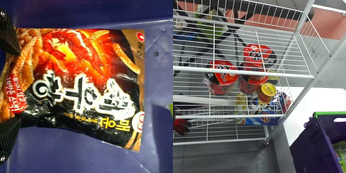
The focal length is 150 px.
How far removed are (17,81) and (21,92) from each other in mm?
16

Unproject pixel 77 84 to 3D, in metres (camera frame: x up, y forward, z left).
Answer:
(0.002, 0.171, 0.011)

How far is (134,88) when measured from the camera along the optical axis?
17.8 cm

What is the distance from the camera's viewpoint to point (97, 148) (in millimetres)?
215

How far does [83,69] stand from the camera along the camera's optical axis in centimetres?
17.4

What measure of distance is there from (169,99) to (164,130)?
4.6cm

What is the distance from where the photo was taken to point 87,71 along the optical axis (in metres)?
0.175

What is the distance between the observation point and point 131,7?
0.202 m

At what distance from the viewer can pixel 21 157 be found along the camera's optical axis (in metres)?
0.216

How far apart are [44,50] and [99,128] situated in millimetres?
115

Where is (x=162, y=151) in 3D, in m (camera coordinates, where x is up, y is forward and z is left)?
(-0.091, 0.211, -0.106)

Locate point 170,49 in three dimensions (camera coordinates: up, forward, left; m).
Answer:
(0.057, 0.228, -0.127)

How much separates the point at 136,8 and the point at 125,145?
0.602 feet

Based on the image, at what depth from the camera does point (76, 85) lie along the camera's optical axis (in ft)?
0.562

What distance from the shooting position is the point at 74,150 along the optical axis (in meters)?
0.216

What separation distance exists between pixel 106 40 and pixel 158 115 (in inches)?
5.21

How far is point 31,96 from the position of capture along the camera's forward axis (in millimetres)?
171

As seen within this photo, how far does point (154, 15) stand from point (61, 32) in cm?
14.7
